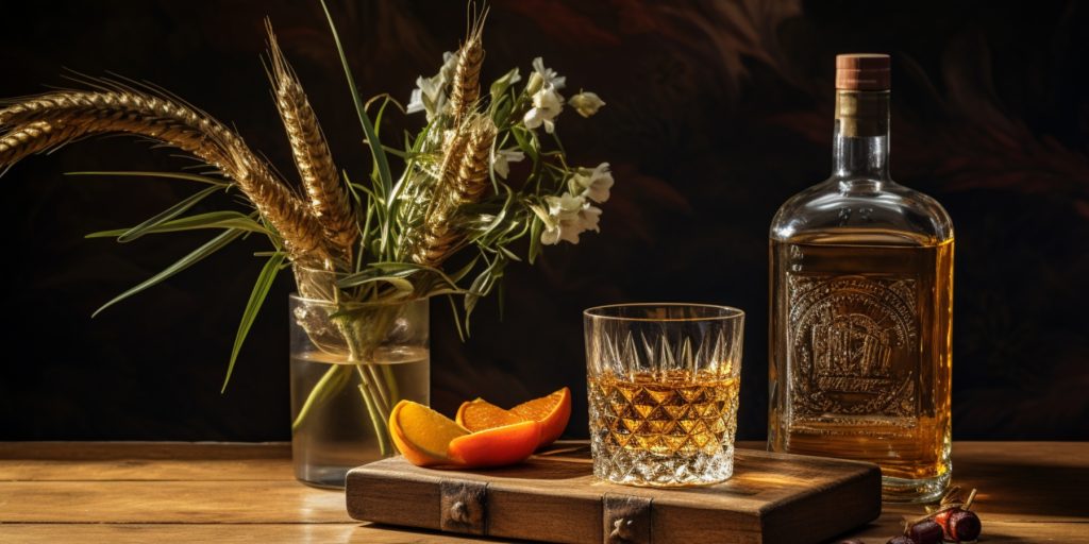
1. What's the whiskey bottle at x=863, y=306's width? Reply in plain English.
About 0.1 m.
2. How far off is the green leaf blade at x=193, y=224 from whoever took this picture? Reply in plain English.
That's 1.2 m.
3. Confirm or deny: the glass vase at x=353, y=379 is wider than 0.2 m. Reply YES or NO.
NO.
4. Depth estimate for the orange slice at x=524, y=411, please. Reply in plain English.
Around 1.2 m.
